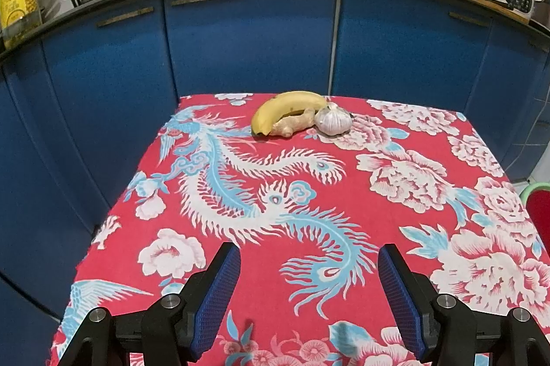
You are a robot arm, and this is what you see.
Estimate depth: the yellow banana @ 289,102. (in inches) 16.4 inches or so.
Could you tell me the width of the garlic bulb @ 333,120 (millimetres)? 51 millimetres
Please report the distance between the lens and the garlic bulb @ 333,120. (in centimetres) About 38.0 centimetres.
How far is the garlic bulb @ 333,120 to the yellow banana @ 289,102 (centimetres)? Around 8.4 centimetres.
